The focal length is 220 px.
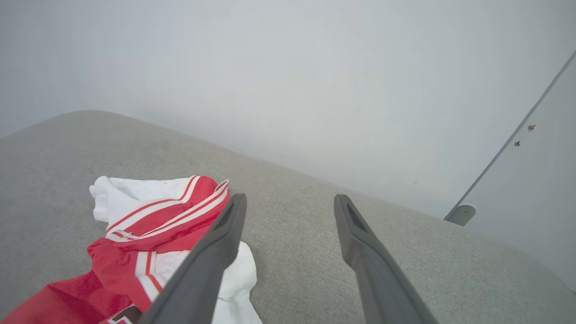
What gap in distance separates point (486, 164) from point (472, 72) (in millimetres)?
181

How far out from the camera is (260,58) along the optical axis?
443mm

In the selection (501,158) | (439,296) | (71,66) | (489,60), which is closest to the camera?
(439,296)

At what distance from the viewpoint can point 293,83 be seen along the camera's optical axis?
44.9 cm

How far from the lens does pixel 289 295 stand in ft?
0.783

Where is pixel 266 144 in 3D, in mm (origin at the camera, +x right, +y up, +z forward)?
(-54, 44, 569)

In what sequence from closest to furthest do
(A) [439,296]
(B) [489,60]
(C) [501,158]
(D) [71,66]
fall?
(A) [439,296] < (B) [489,60] < (C) [501,158] < (D) [71,66]

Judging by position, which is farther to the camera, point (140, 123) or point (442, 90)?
point (140, 123)

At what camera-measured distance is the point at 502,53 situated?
12.08 inches

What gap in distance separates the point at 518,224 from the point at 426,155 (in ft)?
1.078

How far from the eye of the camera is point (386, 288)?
6.3 cm

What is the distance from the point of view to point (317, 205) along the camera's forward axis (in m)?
0.345

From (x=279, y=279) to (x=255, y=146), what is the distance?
15.14 inches

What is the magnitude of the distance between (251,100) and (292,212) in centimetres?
29.4

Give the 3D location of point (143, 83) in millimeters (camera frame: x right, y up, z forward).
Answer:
(-395, 215, 603)

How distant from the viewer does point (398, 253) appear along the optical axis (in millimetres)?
291

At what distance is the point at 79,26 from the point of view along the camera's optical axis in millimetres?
568

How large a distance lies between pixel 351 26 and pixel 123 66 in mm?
601

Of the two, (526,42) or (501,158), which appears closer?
(526,42)

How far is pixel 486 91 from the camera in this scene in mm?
341

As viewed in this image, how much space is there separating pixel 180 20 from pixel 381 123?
1.524 ft

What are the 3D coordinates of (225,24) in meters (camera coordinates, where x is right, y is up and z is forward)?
(-0.121, 0.266, 0.428)

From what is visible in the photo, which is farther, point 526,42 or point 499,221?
point 499,221
